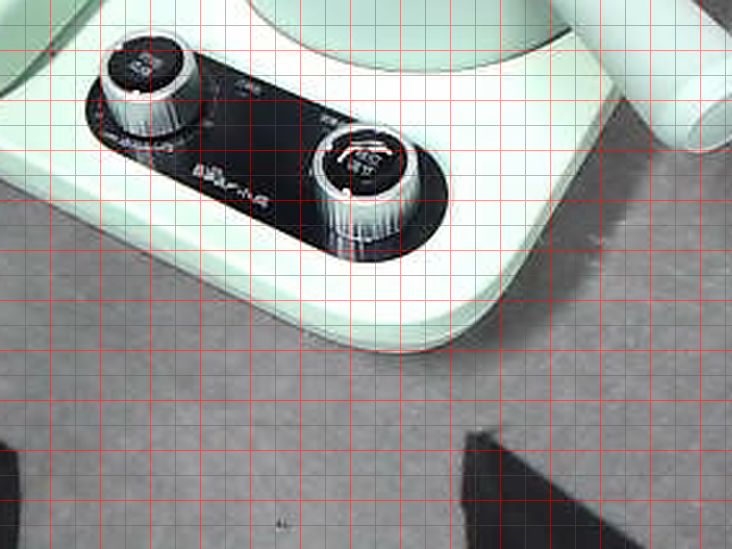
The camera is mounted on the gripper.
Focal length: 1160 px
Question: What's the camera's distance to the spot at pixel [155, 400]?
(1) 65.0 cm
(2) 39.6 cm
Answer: 2

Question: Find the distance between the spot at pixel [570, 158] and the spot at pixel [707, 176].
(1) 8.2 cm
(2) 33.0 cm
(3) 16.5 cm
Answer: 1

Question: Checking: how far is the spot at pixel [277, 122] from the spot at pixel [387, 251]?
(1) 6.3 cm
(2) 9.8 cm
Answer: 1

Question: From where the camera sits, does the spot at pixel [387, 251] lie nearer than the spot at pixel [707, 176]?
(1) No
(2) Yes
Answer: 2

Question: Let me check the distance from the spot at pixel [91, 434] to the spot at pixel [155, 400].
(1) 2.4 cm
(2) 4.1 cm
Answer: 1

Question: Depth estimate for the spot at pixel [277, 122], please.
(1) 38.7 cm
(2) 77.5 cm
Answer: 1

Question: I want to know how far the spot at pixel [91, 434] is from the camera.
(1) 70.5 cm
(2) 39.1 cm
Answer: 2

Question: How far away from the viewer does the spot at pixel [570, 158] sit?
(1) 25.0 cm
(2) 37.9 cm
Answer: 2

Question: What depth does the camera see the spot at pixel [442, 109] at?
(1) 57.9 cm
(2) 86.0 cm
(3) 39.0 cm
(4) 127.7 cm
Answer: 3

